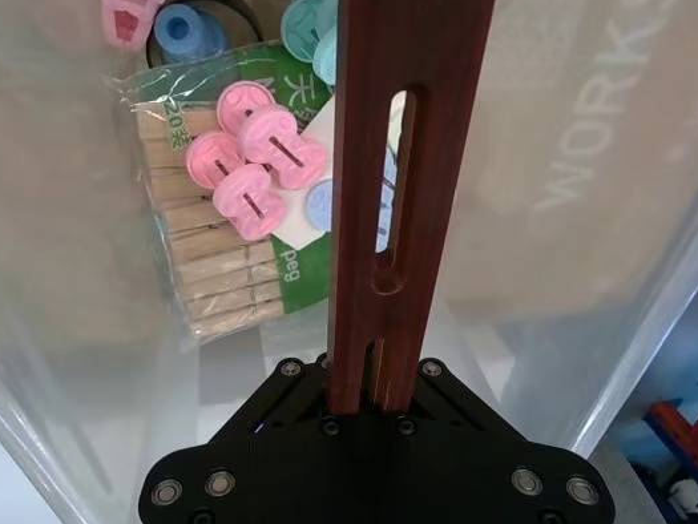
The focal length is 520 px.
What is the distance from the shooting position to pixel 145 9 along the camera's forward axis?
218mm

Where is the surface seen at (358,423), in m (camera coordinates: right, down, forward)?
(0.002, 0.038, 0.125)

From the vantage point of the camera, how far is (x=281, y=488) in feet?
0.357

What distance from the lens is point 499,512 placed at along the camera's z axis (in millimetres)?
106

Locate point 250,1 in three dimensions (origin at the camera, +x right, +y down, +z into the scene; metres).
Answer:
(-0.046, -0.122, 0.238)

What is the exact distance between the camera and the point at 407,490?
0.110 meters

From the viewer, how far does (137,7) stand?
0.218 m

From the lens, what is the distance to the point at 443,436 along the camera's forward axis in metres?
0.122

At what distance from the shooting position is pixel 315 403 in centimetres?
14.0

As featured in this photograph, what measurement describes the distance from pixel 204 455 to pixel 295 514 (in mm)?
25

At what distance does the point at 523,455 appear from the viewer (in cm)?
11.9

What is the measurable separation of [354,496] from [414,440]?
0.020 metres

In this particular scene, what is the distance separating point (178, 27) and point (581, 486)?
22.4 centimetres

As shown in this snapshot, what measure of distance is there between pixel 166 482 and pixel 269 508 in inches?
0.91

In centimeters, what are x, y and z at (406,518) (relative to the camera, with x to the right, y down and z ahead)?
(1.1, 5.1, 10.4)

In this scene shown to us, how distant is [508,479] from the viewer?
11.3cm
